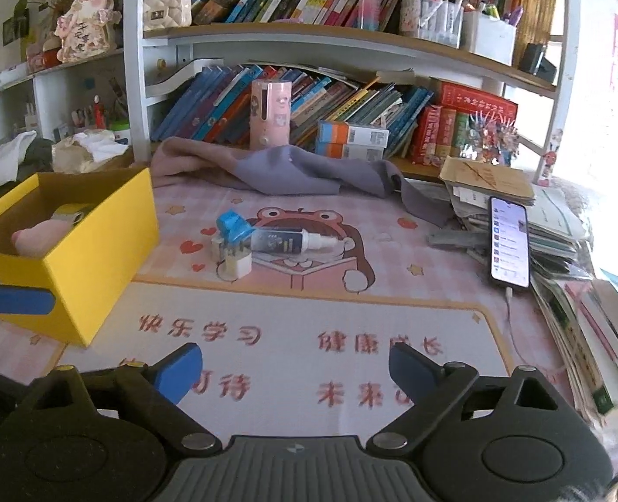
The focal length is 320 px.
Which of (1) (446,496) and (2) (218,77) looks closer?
(1) (446,496)

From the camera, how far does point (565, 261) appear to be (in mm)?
473

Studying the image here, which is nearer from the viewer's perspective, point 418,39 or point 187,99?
point 418,39

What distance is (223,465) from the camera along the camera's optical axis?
46mm

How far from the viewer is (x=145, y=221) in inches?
15.36

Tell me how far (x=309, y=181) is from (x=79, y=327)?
44.9cm

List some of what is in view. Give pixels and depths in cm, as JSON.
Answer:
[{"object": "white cubes", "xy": [235, 262], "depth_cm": 38.3}, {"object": "pink toy", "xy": [36, 241], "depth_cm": 26.2}, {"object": "box", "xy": [100, 258], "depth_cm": 29.5}, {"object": "bottle", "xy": [291, 241], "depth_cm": 42.7}]

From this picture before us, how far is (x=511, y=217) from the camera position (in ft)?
1.486

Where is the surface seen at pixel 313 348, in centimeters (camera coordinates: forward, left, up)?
(31.3, -0.5, -9.6)

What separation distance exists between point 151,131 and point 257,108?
0.996 feet

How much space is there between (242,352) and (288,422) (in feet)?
0.281

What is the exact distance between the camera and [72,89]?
752mm

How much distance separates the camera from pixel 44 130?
686 millimetres

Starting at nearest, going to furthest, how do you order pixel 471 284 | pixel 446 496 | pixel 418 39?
pixel 446 496 → pixel 471 284 → pixel 418 39

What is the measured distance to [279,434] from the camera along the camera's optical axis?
234 millimetres

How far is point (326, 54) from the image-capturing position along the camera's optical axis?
71.8 cm

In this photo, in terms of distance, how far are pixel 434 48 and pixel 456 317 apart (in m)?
0.494

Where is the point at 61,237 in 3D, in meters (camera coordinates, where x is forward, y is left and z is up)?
(0.284, 0.272, 0.020)
